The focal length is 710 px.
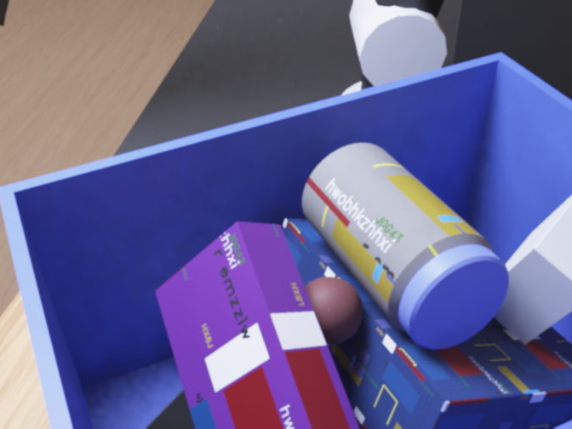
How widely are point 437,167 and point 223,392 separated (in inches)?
11.73

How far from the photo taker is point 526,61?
0.680 metres

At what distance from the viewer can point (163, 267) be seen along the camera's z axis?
552mm

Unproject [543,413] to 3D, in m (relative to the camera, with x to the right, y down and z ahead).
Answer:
(0.158, 0.122, 0.439)

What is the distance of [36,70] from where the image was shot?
2.498m

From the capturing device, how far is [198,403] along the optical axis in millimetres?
436

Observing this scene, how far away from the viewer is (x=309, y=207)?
1.617 feet

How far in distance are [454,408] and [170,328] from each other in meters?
0.184

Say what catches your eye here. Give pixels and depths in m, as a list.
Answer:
- jar (405,246): 0.413 m
- box (564,260): 0.429 m
- ball (335,308): 0.431 m

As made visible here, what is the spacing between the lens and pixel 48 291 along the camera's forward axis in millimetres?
515

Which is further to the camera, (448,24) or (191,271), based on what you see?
(448,24)

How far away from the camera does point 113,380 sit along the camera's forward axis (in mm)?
604

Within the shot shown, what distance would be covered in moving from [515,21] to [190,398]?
452 mm

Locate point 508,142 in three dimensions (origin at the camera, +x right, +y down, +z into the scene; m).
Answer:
(0.183, -0.059, 0.589)

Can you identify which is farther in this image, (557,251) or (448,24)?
(448,24)

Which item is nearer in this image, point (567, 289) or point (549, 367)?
point (567, 289)

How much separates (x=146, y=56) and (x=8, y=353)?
206.3 centimetres

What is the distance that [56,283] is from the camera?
0.515 meters
